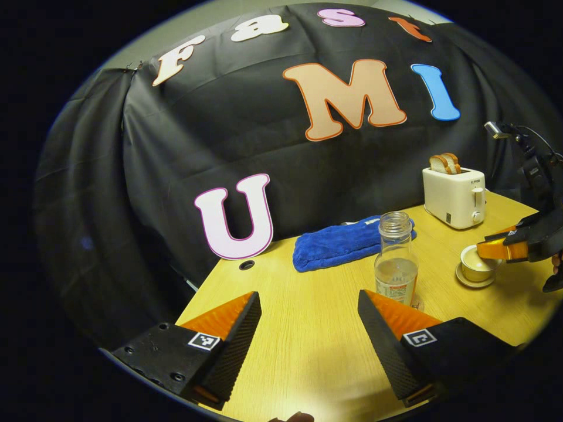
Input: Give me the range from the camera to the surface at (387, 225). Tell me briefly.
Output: The estimated depth of the surface at (387, 225) from the camera is 17.4 cm.
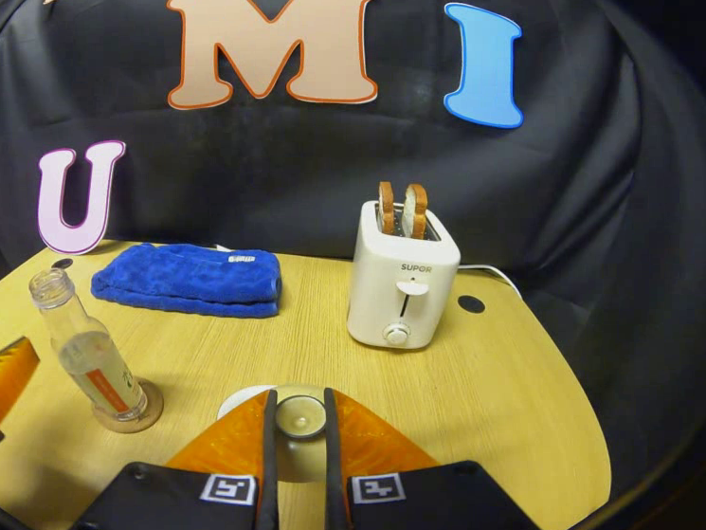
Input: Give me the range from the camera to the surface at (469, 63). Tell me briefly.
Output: The estimated depth of the surface at (469, 63) from the camera is 40.7 cm.
